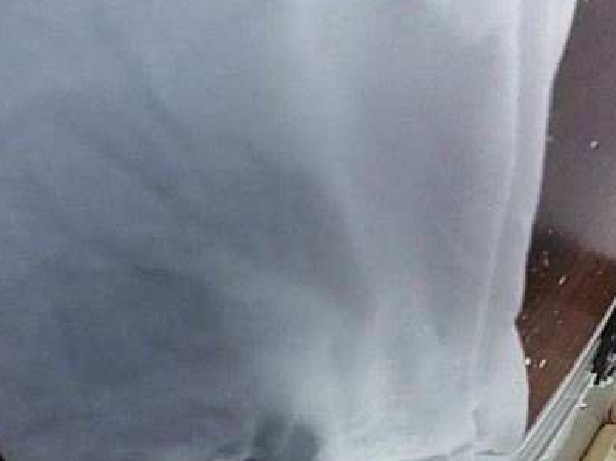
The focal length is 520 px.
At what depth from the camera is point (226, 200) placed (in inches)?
2.37

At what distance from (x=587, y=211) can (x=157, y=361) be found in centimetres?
22.2

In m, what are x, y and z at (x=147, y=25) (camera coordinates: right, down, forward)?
(-0.016, -0.020, 0.047)

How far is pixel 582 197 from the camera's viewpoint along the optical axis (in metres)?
0.210

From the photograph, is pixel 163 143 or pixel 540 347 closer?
pixel 163 143

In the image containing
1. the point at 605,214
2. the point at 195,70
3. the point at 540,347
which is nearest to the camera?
the point at 195,70

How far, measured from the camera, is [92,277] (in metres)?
0.053

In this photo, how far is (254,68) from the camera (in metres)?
0.056

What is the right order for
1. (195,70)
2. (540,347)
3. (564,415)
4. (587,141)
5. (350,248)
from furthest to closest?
1. (564,415)
2. (540,347)
3. (587,141)
4. (350,248)
5. (195,70)

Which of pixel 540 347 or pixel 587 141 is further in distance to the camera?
pixel 540 347

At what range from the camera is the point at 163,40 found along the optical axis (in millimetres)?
49

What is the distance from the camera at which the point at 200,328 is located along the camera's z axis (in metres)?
0.065

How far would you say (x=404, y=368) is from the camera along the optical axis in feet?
0.303

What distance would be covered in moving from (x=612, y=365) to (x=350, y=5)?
0.510 metres

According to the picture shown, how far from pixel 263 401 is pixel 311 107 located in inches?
1.73

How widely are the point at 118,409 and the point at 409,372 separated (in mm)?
54

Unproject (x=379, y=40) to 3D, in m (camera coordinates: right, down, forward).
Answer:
(0.009, -0.025, 0.065)

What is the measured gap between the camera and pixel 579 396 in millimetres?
377

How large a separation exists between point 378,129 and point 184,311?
3.5cm

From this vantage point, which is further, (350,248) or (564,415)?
(564,415)

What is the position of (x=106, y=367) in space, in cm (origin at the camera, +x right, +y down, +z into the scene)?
(-2.4, 1.7, 5.8)

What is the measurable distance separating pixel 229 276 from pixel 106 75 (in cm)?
3.0

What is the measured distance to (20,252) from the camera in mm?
47
